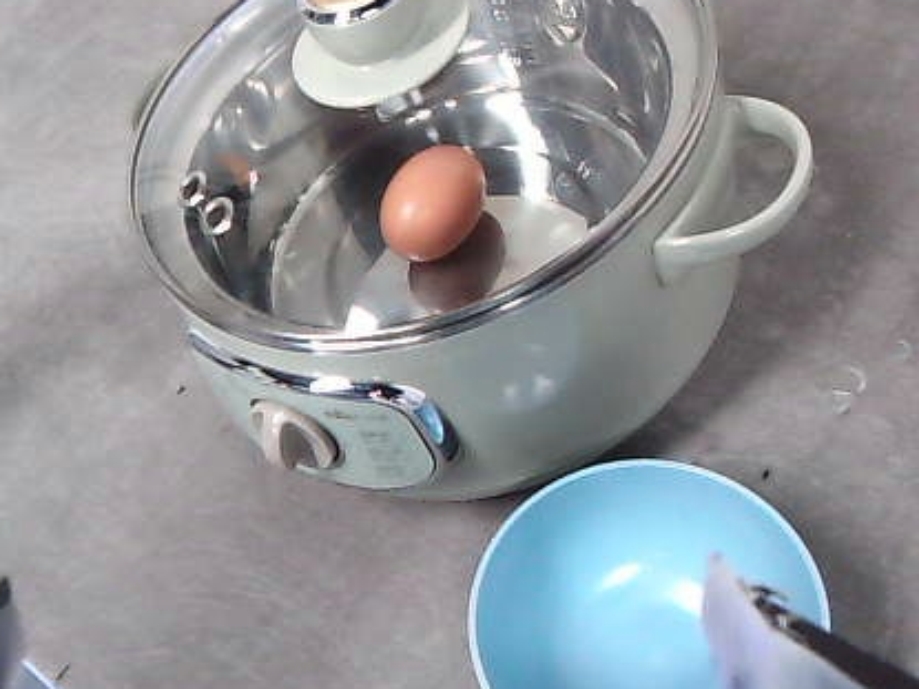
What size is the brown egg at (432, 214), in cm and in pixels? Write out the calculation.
Real size: about 4.9 cm
Edge pixels: (432, 147), (432, 258)
Size in pixels = 258 - 147 = 111 px
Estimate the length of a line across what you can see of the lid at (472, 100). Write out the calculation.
Real size: about 22.5 cm
Edge pixels: (147, 238), (705, 3)
Size in pixels = sqrt((705 - 147)^2 + (238 - 3)^2) = 605 px
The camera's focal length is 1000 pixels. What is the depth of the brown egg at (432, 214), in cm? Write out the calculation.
Depth = focal length * real size / size in pixels = 1000 * 4.9 / 111 = 44.1 cm
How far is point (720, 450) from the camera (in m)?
0.42
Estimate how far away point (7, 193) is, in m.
0.69
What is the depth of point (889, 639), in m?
0.36
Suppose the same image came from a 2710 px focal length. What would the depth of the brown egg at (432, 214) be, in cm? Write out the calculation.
Depth = focal length * real size / size in pixels = 2710 * 4.9 / 111 = 119.6 cm
